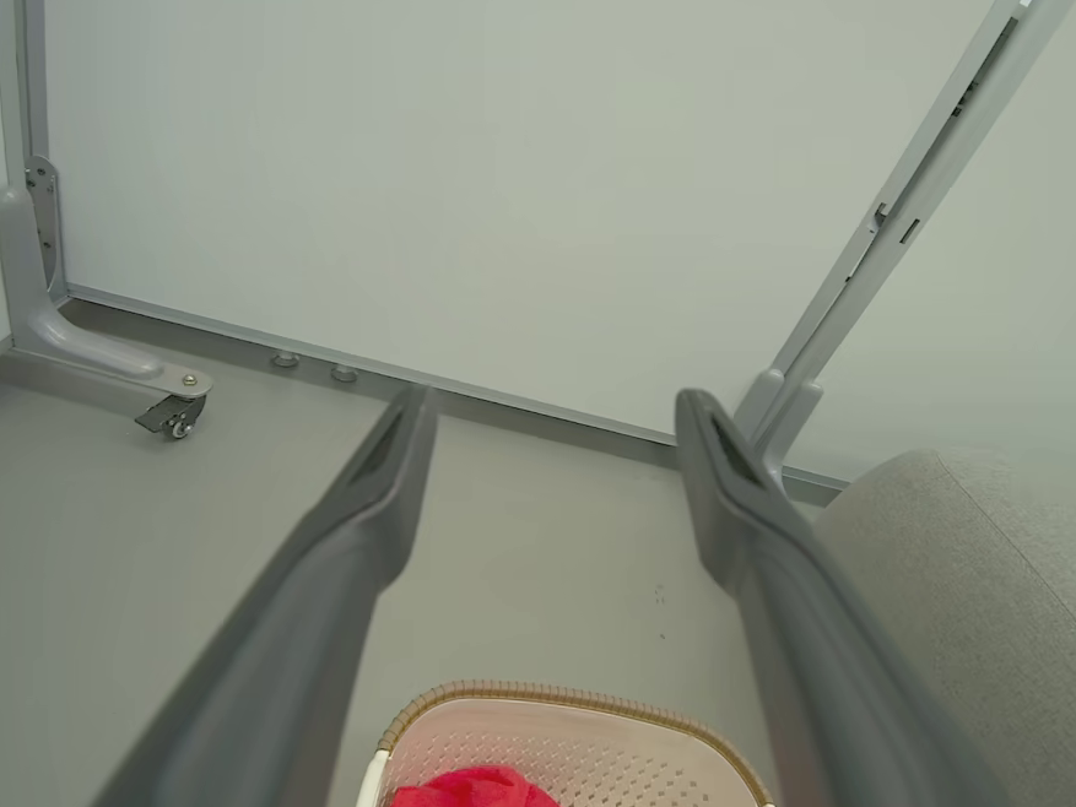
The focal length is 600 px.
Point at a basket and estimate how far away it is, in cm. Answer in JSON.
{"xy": [643, 775], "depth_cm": 48.3}
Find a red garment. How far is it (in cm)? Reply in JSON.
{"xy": [474, 800], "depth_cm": 42.8}
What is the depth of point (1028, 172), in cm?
72.6
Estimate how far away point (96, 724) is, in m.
0.462
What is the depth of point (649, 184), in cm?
71.8
